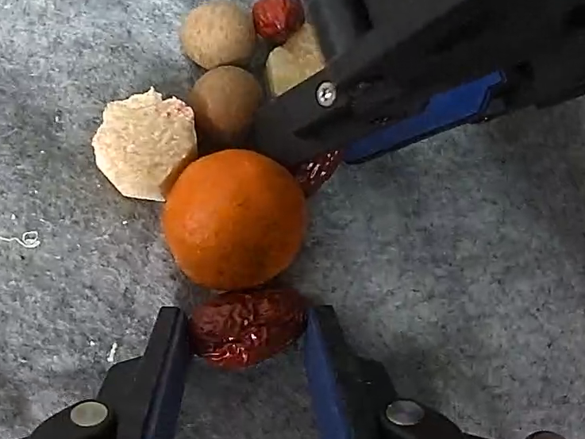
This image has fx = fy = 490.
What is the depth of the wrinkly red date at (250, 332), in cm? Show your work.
Actual size: about 1.8 cm
Edges: (244, 291), (255, 364)
Size in the image = sqrt((255 - 244)^2 + (364 - 291)^2) = 74 px
Distance from the camera = focal length * actual size / size in the image = 490 * 1.8 / 74 = 11.9 cm
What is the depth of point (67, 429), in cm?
7.2
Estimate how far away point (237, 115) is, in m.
0.129
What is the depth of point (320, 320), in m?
0.109
